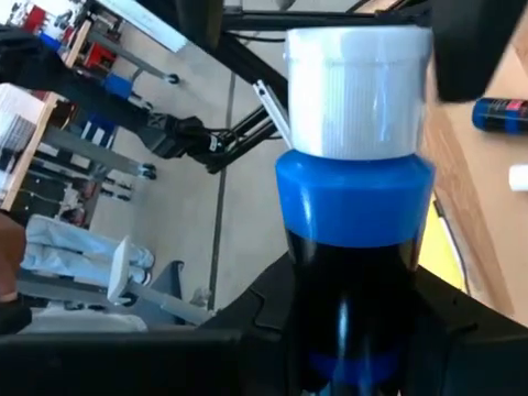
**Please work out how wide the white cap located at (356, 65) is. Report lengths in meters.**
Roughly 0.025 m.

